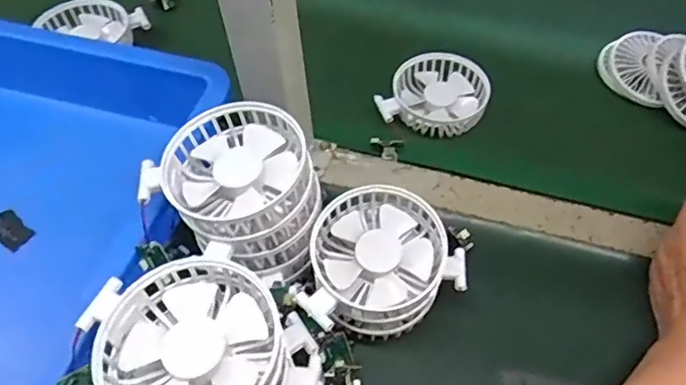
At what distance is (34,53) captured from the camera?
19.83 inches

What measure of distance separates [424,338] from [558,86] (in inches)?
12.26

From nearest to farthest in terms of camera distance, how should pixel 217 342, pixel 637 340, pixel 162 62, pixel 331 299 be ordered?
pixel 217 342
pixel 331 299
pixel 637 340
pixel 162 62

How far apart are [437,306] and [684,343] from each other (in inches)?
6.91

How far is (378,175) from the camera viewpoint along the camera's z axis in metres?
0.50

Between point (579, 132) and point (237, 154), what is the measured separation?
1.221 feet

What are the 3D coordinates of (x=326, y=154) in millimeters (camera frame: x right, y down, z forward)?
(-14, -34, 513)

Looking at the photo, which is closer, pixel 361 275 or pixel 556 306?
pixel 361 275

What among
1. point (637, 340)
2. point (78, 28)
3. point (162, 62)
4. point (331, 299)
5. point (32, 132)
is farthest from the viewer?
point (78, 28)

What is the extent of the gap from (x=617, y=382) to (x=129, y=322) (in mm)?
349

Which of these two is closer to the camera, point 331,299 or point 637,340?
point 331,299

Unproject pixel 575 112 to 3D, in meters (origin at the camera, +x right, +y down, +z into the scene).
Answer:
(0.244, -0.083, 0.572)

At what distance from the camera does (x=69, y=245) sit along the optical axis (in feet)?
1.90

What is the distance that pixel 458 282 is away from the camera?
398mm

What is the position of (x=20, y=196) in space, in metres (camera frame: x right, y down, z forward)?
(-0.301, 0.003, 0.566)

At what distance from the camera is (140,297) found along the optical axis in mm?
327

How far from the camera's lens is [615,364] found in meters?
0.43

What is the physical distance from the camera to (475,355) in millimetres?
438

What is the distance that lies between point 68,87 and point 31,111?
50 mm

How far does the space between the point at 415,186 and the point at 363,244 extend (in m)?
0.12

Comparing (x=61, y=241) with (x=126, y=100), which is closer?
(x=126, y=100)

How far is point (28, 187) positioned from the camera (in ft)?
1.85

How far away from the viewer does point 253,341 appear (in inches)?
12.66
